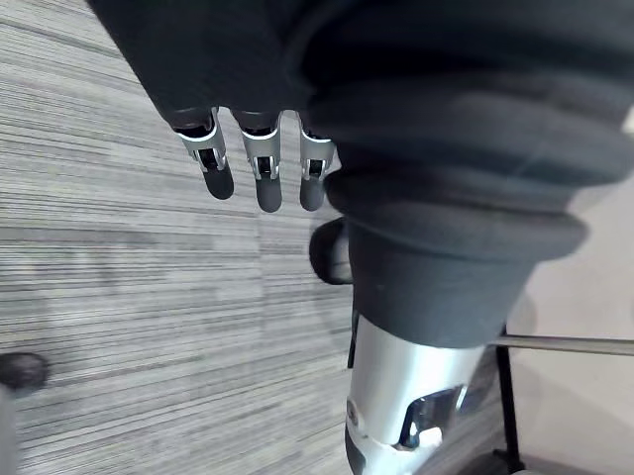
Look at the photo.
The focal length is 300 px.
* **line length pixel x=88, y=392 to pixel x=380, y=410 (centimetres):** 60.4
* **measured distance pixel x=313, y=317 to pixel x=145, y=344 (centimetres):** 37.8
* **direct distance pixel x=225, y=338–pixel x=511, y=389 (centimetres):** 125.4
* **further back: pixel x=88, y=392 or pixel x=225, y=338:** pixel x=225, y=338
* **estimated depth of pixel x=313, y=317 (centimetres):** 78.3
